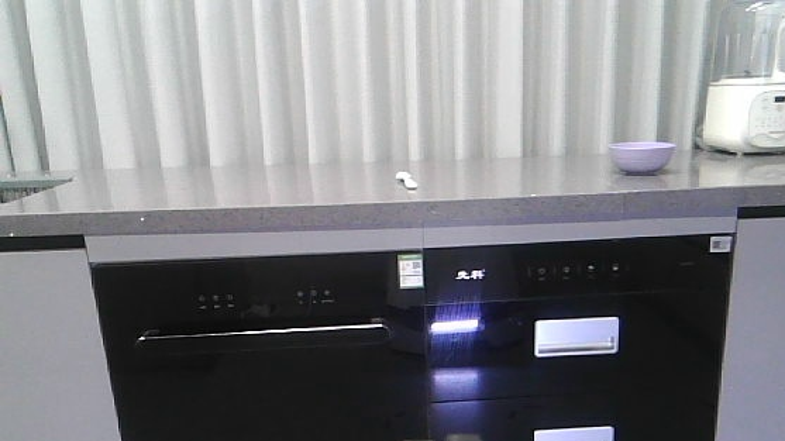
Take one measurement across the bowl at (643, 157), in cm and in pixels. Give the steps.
Actual size ≈ 11.1 cm
Opposite edges: (612, 157), (670, 157)
Size in pixels = 670 - 612 = 58 px
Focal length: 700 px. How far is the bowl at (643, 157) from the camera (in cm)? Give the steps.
Depth = focal length · actual size / size in pixels = 700 · 11.1 / 58 = 134.0 cm
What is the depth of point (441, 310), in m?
1.277
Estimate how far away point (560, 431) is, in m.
1.407
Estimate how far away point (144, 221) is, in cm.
119.5
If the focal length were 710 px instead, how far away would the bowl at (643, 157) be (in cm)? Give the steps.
Depth = focal length · actual size / size in pixels = 710 · 11.1 / 58 = 135.9 cm
